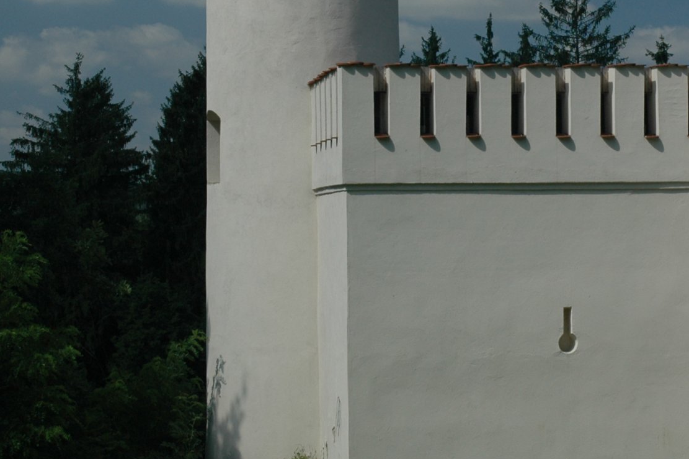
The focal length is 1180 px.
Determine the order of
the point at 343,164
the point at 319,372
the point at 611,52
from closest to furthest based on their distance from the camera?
the point at 343,164 < the point at 319,372 < the point at 611,52

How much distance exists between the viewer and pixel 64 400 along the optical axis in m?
15.7

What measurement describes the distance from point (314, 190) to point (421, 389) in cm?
364

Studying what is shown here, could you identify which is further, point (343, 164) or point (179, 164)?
point (179, 164)

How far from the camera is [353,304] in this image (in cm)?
1387

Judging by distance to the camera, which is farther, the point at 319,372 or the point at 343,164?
the point at 319,372

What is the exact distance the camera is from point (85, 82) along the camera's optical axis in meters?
32.1

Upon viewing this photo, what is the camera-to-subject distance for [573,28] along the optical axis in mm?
41480

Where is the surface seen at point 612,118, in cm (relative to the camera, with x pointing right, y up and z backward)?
(322, 133, -1394)

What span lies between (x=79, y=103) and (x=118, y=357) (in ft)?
28.6

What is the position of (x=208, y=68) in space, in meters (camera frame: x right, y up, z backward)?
(-1.98, 2.36, -17.46)

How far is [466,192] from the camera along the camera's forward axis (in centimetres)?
1393

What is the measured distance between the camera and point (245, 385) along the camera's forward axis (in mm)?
16830

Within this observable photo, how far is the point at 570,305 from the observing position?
13931 millimetres

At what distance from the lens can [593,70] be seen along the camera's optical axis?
45.7 ft

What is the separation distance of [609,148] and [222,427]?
6985mm

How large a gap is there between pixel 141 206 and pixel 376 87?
81.2ft

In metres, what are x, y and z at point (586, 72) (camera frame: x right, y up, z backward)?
(2.91, 1.88, -13.90)

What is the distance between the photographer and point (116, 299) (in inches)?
1024

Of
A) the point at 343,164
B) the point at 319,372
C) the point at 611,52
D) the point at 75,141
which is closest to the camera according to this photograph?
the point at 343,164

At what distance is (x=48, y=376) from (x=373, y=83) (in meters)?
5.85

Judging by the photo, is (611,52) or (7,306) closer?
(7,306)

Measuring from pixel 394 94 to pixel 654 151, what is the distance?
10.5 ft
